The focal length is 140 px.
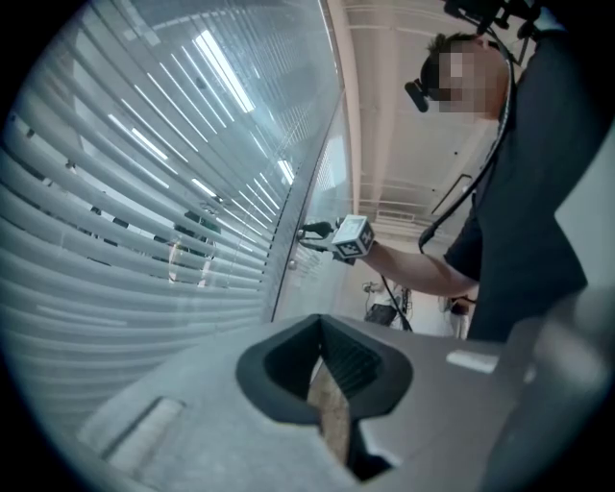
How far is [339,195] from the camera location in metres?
1.126

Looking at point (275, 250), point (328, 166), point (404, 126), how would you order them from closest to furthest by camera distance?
point (275, 250) < point (328, 166) < point (404, 126)

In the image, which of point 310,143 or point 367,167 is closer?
point 310,143

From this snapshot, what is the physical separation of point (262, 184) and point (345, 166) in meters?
1.212

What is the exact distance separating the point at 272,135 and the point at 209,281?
33.0cm

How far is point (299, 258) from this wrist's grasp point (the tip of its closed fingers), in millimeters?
375

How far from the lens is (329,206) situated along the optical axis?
0.824 m

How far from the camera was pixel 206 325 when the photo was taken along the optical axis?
19.1cm

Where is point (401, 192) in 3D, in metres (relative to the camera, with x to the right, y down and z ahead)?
(2.206, -1.241, 3.094)

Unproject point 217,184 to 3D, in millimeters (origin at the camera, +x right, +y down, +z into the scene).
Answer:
(-143, -91, 193)

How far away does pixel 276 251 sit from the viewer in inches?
14.39

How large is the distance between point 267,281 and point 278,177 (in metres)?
0.259

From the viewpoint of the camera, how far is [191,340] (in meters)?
0.163

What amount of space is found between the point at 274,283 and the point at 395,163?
10.765ft

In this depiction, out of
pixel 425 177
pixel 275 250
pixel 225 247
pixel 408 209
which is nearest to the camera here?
pixel 225 247

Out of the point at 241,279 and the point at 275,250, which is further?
the point at 275,250

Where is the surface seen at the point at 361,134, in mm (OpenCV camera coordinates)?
(929, -1990, 2184)

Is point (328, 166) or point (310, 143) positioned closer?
point (310, 143)

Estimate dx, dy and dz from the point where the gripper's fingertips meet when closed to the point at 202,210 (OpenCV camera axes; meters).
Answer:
(-0.163, -0.100, 0.067)

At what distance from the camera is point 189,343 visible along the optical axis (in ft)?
0.522

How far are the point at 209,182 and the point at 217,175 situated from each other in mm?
18

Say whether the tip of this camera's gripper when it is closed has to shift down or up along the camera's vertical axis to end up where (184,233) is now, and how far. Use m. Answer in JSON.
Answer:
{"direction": "up", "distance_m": 0.066}

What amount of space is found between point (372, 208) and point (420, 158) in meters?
1.848

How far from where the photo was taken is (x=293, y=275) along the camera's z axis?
0.456 m

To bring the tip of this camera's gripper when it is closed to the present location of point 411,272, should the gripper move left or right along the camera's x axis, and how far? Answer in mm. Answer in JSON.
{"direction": "right", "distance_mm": 254}

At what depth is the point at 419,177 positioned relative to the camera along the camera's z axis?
2.526 metres

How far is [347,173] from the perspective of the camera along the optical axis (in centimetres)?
141.5
